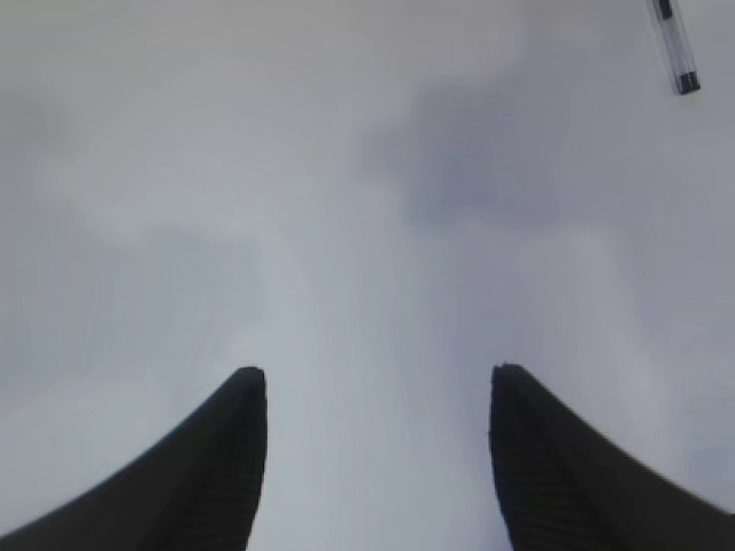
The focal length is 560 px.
<question>Find the depth of the point at (425, 142).
1) 272 millimeters
2) 50 millimeters
3) 88 millimeters
4) 155 millimeters</question>
<answer>1) 272 millimeters</answer>
<question>Does the point at (469, 401) sit beyond the 630 millimeters mark from the camera?
1) No
2) Yes</question>
<answer>1) No</answer>
<question>Where along the depth axis is the point at (550, 405), counting from the camera?
1) 61 millimeters
2) 98 millimeters
3) 38 millimeters</question>
<answer>2) 98 millimeters</answer>
<question>How far does the point at (248, 107) lie from the point of view of this shot?
1) 273 millimeters
2) 795 millimeters
3) 466 millimeters
4) 1356 millimeters</question>
<answer>1) 273 millimeters</answer>
<question>Is the point at (487, 168) less than 100 millimeters away from where the picture was taken?
1) Yes
2) No</question>
<answer>2) No</answer>
<question>What is the depth value of the point at (539, 188)?
1) 126 millimeters
2) 271 millimeters</question>
<answer>2) 271 millimeters</answer>
<question>Camera distance of the point at (565, 358)?
1) 269 millimeters
2) 540 millimeters</question>
<answer>1) 269 millimeters</answer>
